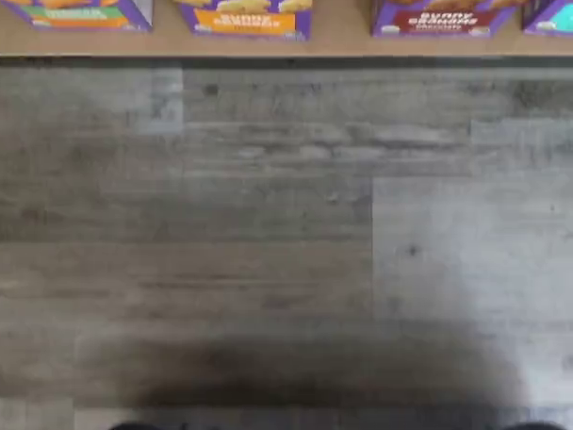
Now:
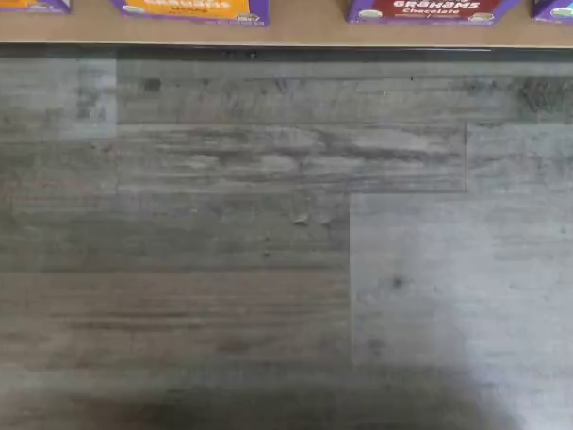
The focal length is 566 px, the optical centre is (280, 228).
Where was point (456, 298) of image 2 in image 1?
[462, 264]
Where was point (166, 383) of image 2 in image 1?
[222, 333]
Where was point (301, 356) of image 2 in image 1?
[332, 312]
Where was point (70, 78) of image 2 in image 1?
[145, 85]
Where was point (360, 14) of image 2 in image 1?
[382, 30]
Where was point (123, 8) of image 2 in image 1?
[195, 27]
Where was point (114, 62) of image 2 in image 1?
[180, 72]
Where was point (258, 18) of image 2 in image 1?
[301, 34]
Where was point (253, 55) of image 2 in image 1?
[293, 64]
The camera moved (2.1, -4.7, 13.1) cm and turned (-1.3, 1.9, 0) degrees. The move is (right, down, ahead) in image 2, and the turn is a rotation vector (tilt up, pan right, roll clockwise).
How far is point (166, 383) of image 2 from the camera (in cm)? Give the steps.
Match in image 1: (222, 333)
Lens distortion: small
Without the rotation = (222, 333) rotated by (1.3, -1.9, 0) degrees = (203, 320)
Parallax in y = 320 − 383 = -63 px
Pixels from centre = 320 − 228 = 92 px
Depth = (focal length × move down − pixels from centre × move ahead) ÷ parallax = (566 × (-4.7) − 92 × 13.1) ÷ (-63) = (-2660.2 − 1205.2) ÷ (-63) = -3865.4 ÷ (-63) = 61.4 cm
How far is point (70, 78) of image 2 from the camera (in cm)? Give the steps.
Match in image 1: (145, 85)
Lens distortion: small
Without the rotation = (145, 85) rotated by (1.3, -1.9, 0) degrees = (124, 70)
Parallax in x = 124 − 70 = 54 px
Pixels from centre = 124 − 280 = -156 px
Depth = (focal length × move right − pixels from centre × move ahead) ÷ parallax = (566 × 2.1 − (-156) × 13.1) ÷ 54 = (1188.6 − (-2043.6)) ÷ 54 = 3232.2 ÷ 54 = 59.9 cm
